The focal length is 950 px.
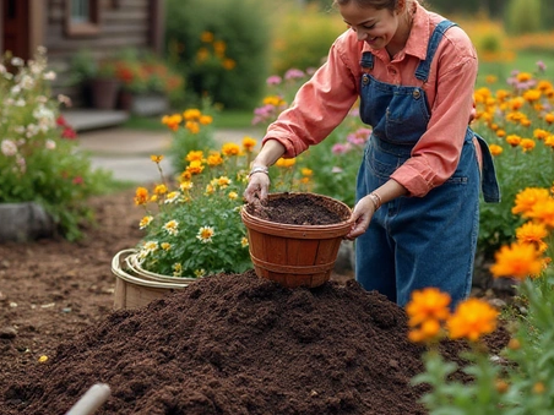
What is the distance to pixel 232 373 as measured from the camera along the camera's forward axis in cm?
308

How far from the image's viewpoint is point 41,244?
5.93 m

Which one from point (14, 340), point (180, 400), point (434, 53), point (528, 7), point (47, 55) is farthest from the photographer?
point (528, 7)

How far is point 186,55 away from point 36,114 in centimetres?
927

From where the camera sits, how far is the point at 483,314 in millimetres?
1863

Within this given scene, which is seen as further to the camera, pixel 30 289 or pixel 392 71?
pixel 30 289

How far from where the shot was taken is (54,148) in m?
6.10

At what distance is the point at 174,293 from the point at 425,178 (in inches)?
41.3

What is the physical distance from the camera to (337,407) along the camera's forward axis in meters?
3.05

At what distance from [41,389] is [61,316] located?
1260 mm

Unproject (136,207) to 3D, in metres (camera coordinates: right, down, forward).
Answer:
(-1.06, 0.00, 7.14)

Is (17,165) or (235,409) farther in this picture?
(17,165)

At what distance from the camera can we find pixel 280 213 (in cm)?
335

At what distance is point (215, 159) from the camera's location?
14.1 ft

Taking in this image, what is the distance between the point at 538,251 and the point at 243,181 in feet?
6.06

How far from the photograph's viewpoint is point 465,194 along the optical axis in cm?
362

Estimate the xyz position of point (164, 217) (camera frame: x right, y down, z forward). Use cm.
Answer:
(-50, 4, 423)

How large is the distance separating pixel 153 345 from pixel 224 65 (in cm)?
1184

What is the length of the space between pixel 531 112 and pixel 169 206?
232cm

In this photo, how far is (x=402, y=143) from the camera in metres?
3.60

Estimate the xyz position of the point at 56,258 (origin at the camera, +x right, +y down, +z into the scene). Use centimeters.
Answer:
(-132, 31, 565)

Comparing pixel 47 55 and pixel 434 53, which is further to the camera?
pixel 47 55

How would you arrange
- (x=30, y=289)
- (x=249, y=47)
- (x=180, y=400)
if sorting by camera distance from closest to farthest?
(x=180, y=400), (x=30, y=289), (x=249, y=47)
